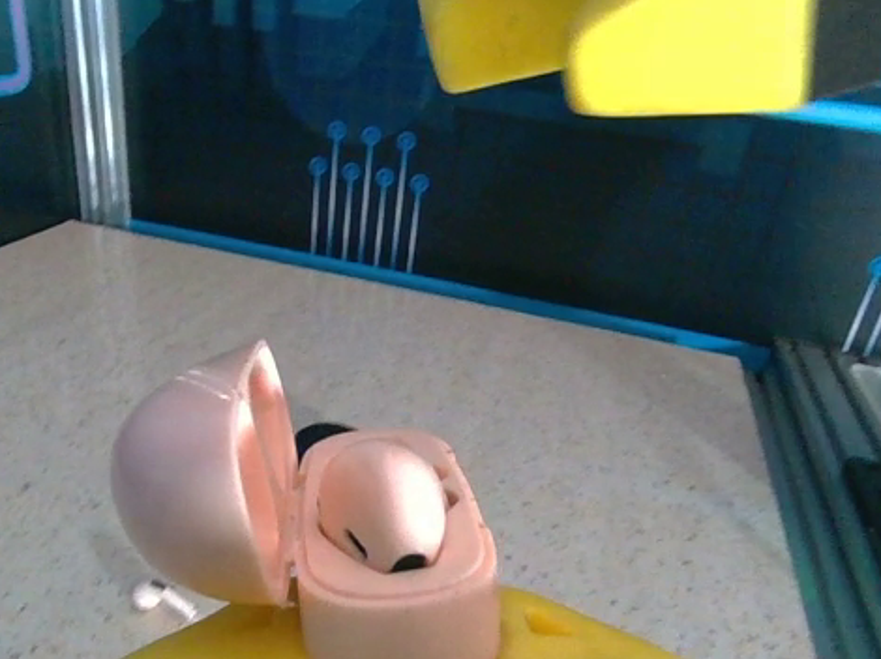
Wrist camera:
Width across the earbud at <381, 498>, please.
Answer:
approximately 1.3cm
Camera-to-pale pink charging case range?
Answer:
approximately 6.4cm
depth of the lid
Answer:
approximately 6.5cm
